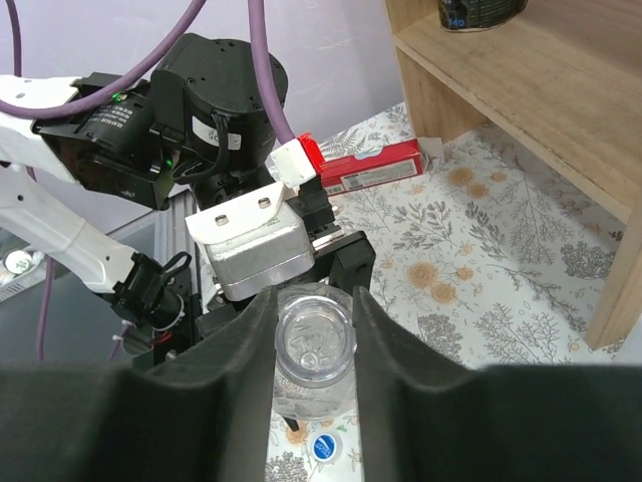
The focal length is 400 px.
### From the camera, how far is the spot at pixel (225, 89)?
That's 0.207 m.

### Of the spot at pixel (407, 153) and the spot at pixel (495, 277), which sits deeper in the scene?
I think the spot at pixel (407, 153).

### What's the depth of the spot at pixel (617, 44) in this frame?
That's 0.356 m.

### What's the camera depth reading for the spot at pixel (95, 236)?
0.518 m, roughly.

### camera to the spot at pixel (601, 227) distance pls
About 0.484 m.

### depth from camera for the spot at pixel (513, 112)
Looks like 0.352 m.

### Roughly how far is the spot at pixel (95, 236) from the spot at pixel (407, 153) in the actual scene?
The distance is about 0.462 m.

